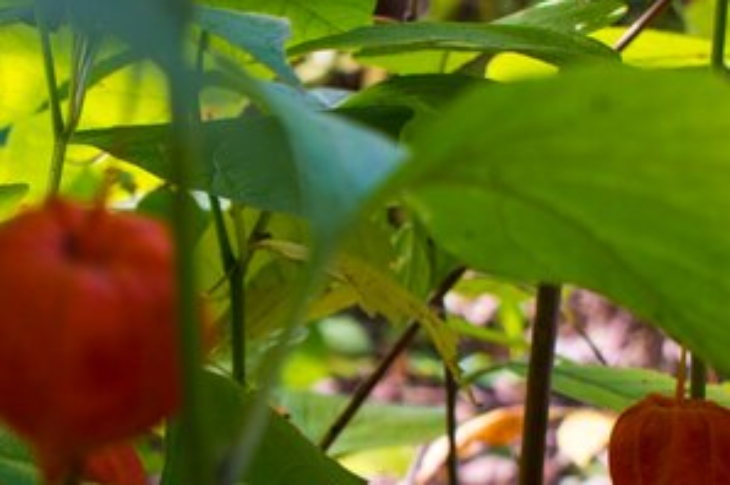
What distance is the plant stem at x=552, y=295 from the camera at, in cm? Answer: 82.9 centimetres
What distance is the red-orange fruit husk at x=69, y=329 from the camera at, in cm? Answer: 47.5 centimetres
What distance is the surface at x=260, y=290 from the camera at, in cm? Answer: 91.0 centimetres
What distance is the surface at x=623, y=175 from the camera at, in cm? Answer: 51.6 centimetres
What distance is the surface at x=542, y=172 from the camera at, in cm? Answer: 51.6 centimetres
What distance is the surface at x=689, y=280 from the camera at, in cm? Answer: 53.8 centimetres
